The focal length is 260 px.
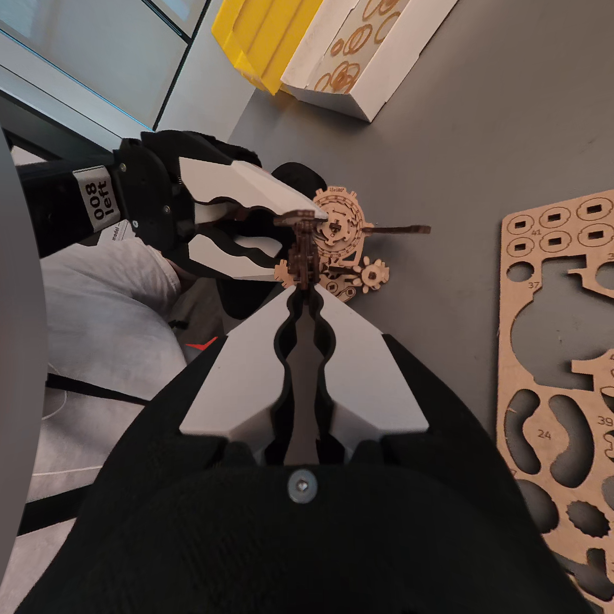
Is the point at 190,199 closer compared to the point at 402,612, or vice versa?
the point at 402,612

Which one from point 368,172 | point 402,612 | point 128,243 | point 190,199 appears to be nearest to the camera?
point 402,612

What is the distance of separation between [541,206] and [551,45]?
0.328 ft

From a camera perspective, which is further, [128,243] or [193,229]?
[128,243]

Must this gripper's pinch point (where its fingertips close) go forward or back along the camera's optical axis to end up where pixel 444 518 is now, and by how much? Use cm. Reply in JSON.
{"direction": "back", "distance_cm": 10.7}

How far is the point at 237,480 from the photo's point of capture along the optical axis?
0.051 metres

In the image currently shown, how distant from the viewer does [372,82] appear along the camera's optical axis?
8.24 inches

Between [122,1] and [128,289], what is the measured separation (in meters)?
2.639

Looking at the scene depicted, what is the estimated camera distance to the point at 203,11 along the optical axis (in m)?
1.866

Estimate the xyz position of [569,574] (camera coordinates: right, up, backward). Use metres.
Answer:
(0.089, -0.091, -0.088)

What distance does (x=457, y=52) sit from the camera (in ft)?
0.607

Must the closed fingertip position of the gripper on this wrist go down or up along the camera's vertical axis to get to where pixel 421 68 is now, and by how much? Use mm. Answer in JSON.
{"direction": "up", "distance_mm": 178}

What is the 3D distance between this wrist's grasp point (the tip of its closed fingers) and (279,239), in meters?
0.108

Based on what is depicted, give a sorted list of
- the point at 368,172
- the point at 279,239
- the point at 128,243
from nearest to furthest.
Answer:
the point at 368,172
the point at 279,239
the point at 128,243

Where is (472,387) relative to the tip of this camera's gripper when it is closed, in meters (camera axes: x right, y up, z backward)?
(0.082, -0.052, 0.029)

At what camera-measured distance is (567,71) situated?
13.2 centimetres

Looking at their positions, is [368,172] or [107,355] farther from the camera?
[107,355]

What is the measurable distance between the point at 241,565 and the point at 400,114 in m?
0.272

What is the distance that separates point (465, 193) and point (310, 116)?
0.251 metres

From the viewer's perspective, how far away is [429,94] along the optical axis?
192 mm

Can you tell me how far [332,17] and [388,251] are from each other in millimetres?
334

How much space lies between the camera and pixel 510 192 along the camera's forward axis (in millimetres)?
136

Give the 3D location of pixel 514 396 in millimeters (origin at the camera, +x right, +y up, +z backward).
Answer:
(90, -39, -112)

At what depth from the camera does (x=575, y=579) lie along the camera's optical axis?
3.40 inches

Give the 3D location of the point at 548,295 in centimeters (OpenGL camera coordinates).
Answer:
(10.7, 0.5, -11.4)

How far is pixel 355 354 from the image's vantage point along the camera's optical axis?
0.086 meters

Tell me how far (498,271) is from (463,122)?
108mm
